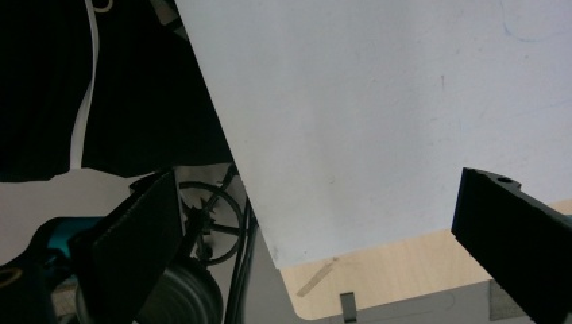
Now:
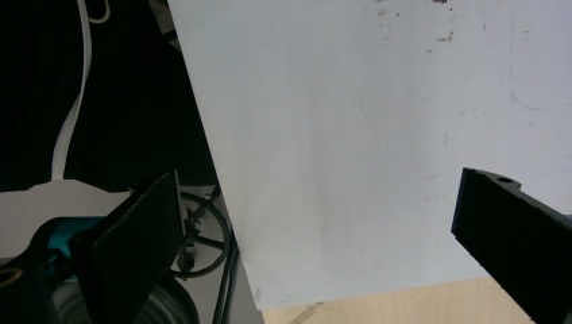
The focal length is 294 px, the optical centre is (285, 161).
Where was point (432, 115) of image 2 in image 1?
[427, 57]
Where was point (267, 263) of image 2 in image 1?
[282, 221]
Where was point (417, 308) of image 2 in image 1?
[431, 257]
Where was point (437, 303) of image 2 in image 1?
[450, 249]
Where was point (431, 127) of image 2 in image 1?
[427, 70]
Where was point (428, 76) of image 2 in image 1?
[419, 18]
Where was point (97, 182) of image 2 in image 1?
[114, 166]
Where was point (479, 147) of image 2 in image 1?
[477, 86]
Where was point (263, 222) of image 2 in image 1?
[274, 180]
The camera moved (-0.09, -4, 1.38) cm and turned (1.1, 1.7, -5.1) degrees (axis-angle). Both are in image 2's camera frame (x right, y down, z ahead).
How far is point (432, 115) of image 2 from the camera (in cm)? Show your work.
Match in image 1: (427, 57)
Lens distortion: small
Corrected for the turn = (427, 57) rotated by (-1.1, -1.7, 5.1) degrees = (424, 77)
Parallax in y = 77 - 115 = -38 px
Pixels from centre = 77 - 161 = -84 px
Depth = (focal length * move down - pixels from centre * move ahead) / parallax = (294 * (-4) - (-84) * 1.38) / (-38) = (-1176 - (-115.92)) / (-38) = -1060.08 / (-38) = 27.9 cm
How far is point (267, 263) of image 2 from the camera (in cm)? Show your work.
Match in image 1: (282, 221)
Lens distortion: small
Corrected for the turn = (282, 221) rotated by (-1.1, -1.7, 5.1) degrees = (268, 226)
Parallax in y = 226 - 263 = -37 px
Pixels from centre = 226 - 161 = 65 px
Depth = (focal length * move down - pixels from centre * move ahead) / parallax = (294 * (-4) - 65 * 1.38) / (-37) = (-1176 - 89.7) / (-37) = -1265.7 / (-37) = 34.2 cm
